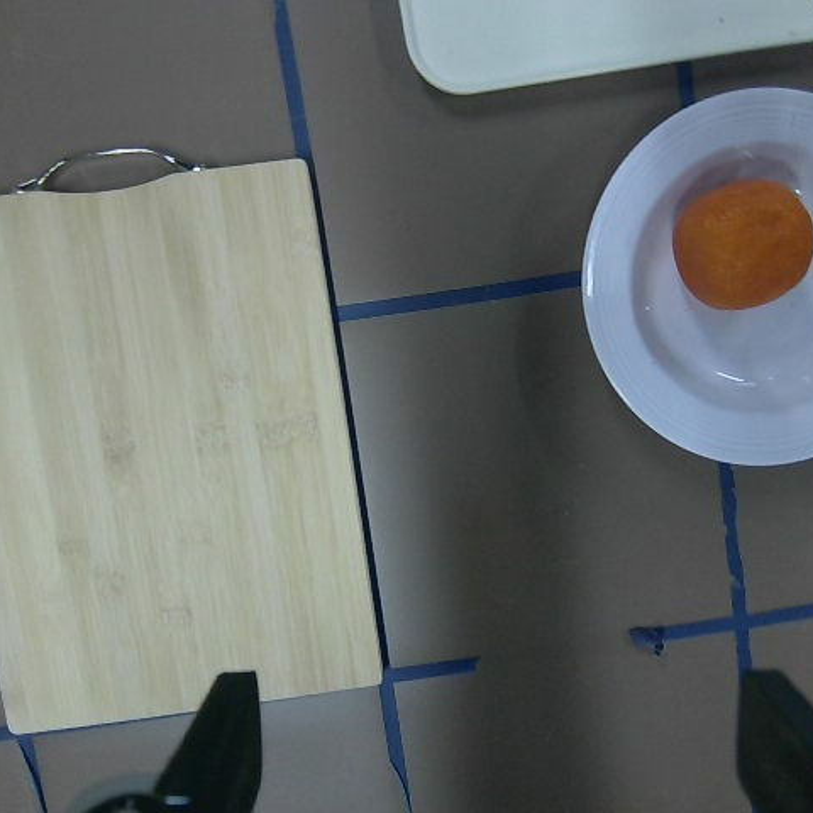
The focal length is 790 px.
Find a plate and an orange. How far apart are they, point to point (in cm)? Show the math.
Plate: at (768, 385), depth ~ 49.7 cm
Orange: at (744, 236), depth ~ 43.2 cm
Offset across the image ~ 9.0 cm
Depth offset = 49.7 - 43.2 = 6.5 cm
Distance = sqrt(offset across the image**2 + depth offset**2) = sqrt(9.0**2 + 6.5**2) = 11.1 cm
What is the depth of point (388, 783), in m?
0.53
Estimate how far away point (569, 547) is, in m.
0.52
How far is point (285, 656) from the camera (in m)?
0.51
